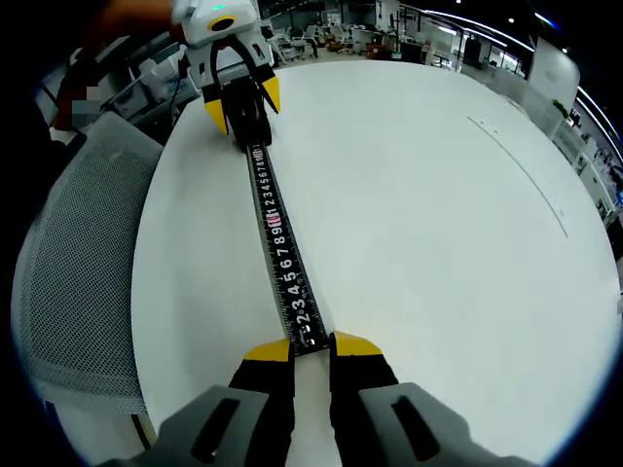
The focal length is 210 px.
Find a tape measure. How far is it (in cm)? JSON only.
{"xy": [302, 320], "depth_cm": 12.2}
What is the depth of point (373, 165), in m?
0.20
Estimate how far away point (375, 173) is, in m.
0.19
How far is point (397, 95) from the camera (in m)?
0.30
